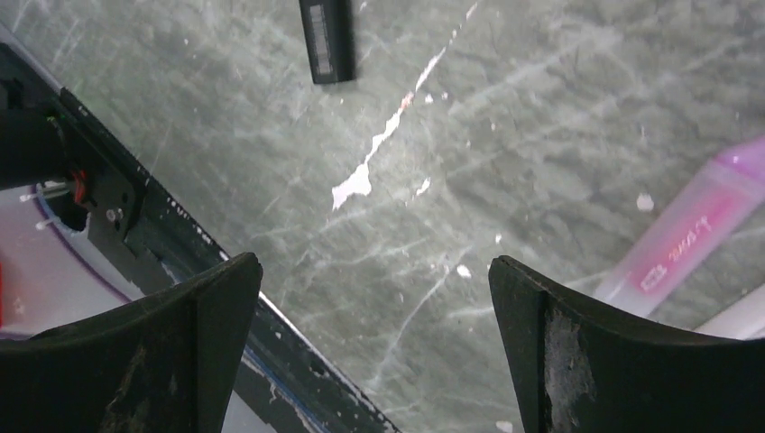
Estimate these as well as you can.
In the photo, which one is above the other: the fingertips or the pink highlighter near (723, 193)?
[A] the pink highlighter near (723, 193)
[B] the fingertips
A
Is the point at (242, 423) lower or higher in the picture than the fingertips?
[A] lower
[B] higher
A
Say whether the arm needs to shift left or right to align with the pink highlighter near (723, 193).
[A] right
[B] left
A
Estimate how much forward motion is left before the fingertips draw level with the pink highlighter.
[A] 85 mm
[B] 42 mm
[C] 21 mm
C
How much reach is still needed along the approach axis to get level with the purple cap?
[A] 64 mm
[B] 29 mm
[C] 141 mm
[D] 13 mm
B
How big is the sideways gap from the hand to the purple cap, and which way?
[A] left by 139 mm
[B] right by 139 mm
B
